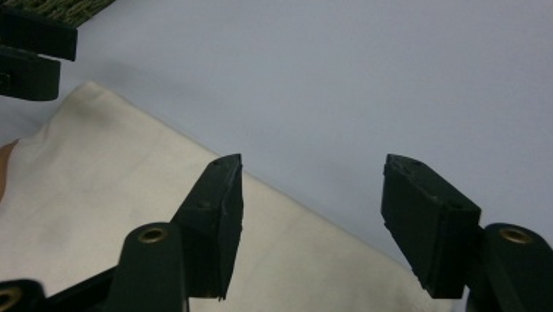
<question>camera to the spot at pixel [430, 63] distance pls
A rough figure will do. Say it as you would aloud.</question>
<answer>Twenty-two centimetres.</answer>
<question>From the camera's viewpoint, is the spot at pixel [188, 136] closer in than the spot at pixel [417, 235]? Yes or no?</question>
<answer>No.</answer>
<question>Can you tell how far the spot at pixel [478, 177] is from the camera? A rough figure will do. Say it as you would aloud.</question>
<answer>Seventeen centimetres.</answer>
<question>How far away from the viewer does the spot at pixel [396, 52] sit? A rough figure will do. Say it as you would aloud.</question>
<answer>Twenty-three centimetres.</answer>
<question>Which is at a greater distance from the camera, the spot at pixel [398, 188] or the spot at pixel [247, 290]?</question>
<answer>The spot at pixel [247, 290].</answer>
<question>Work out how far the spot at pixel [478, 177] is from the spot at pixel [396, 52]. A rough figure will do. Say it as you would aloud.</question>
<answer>Eleven centimetres.</answer>
